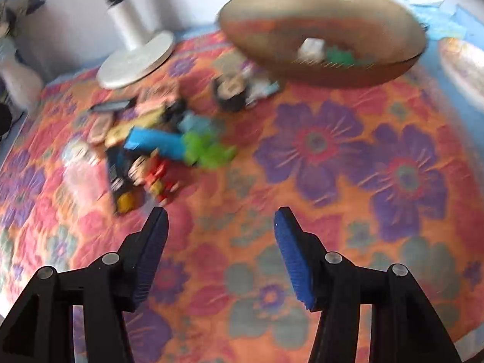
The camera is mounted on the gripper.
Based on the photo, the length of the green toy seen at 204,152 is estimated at 46 mm.
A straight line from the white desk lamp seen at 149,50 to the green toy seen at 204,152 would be 271 mm long.
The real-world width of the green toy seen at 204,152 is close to 31 mm.
